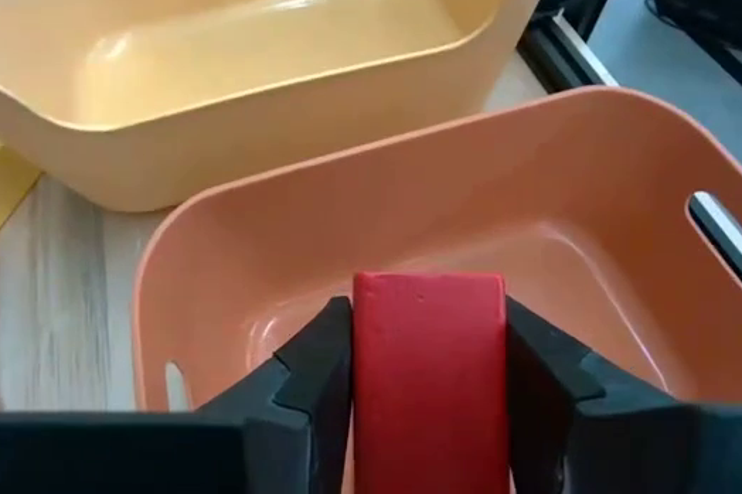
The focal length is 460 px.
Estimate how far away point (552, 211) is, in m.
0.23
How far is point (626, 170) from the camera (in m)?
0.20
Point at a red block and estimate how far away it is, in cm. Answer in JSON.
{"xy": [429, 339], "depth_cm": 8.7}
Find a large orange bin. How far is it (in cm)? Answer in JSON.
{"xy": [535, 191], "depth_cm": 21.8}
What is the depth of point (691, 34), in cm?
161.1
